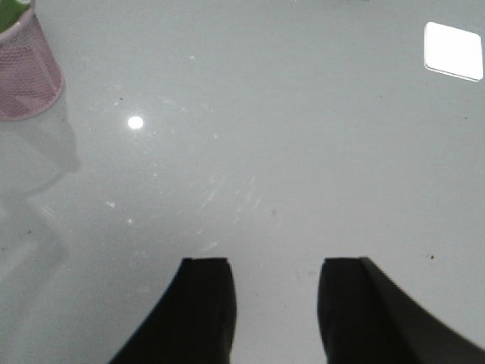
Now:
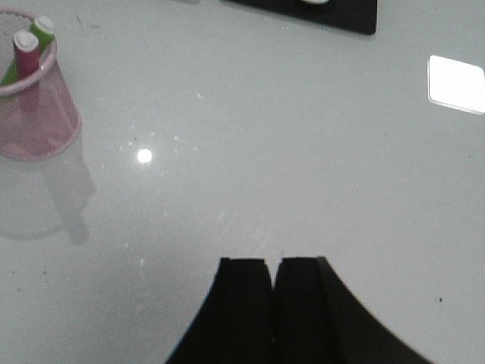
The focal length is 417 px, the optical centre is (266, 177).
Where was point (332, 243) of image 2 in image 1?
[324, 205]
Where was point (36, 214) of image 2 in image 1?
[19, 173]
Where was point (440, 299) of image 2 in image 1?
[431, 257]
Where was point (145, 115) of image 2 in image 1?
[132, 74]
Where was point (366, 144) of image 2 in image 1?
[360, 106]
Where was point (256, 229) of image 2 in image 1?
[246, 190]
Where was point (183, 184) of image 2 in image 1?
[172, 145]
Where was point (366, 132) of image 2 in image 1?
[360, 95]
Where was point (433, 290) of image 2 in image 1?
[426, 251]
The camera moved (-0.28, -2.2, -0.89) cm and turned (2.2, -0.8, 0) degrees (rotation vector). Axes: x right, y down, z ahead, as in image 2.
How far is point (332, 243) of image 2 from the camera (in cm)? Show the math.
Same point in image 1: (324, 205)
Lens distortion: small
Without the rotation = (324, 205) rotated by (-2.2, 0.8, 0) degrees = (330, 221)
Shift in y = 221 − 243 = -22 px
Pixels from centre = 221 − 177 = 44 px
Depth = (focal length × move down − pixels from centre × move ahead) / shift = (417 × (-2.2) − 44 × (-0.89)) / (-22) = (-917.4 − (-39.16)) / (-22) = -878.24 / (-22) = 39.9 cm
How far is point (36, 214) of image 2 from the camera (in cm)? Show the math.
Same point in image 1: (19, 173)
Lens distortion: small
Without the rotation = (19, 173) rotated by (-2.2, 0.8, 0) degrees = (27, 189)
Shift in y = 189 − 214 = -25 px
Pixels from centre = 189 − 177 = 12 px
Depth = (focal length × move down − pixels from centre × move ahead) / shift = (417 × (-2.2) − 12 × (-0.89)) / (-25) = (-917.4 − (-10.68)) / (-25) = -906.72 / (-25) = 36.3 cm
